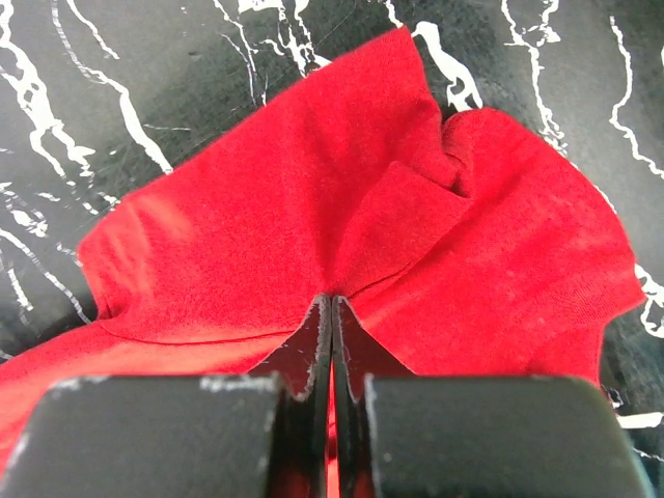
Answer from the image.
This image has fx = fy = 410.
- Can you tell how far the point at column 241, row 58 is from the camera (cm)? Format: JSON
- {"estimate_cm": 18.7}
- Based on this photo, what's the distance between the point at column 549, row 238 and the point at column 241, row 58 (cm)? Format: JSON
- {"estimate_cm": 16.6}
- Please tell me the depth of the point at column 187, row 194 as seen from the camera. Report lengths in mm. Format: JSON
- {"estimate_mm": 204}
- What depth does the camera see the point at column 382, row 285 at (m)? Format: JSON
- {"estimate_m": 0.196}
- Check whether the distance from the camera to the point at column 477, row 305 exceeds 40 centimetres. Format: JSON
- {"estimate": false}
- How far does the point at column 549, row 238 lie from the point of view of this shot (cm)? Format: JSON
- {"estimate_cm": 18.8}
